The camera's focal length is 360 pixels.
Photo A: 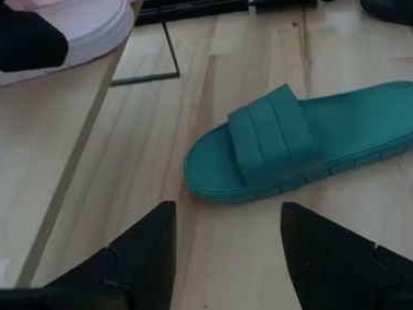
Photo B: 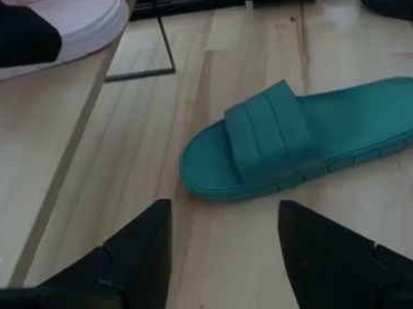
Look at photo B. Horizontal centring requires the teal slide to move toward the left.
